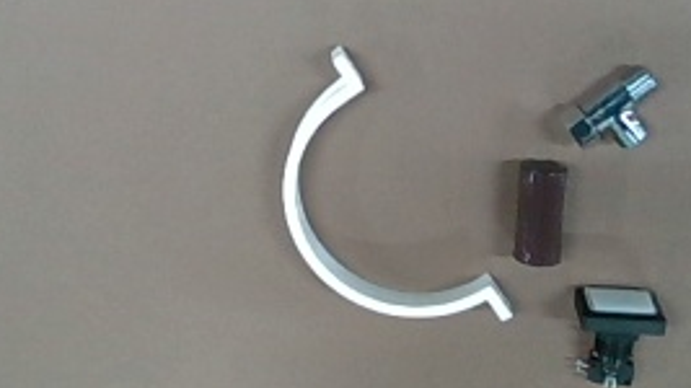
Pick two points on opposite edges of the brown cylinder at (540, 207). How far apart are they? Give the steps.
Physical span ≈ 6.4 cm
Endpoints: (537, 265), (544, 162)
Span in pixels = √((544 − 537)² + (265 − 162)²) = 103 px
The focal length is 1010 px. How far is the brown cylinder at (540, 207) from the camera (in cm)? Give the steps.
Depth = focal length × physical span / span in pixels = 1010 × 6.4 / 103 = 62.8 cm
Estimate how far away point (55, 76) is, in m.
0.644
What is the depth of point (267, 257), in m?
0.655
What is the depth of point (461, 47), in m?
0.618
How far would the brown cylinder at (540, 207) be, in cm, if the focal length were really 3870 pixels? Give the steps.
Depth = focal length × physical span / span in pixels = 3870 × 6.4 / 103 = 240.5 cm
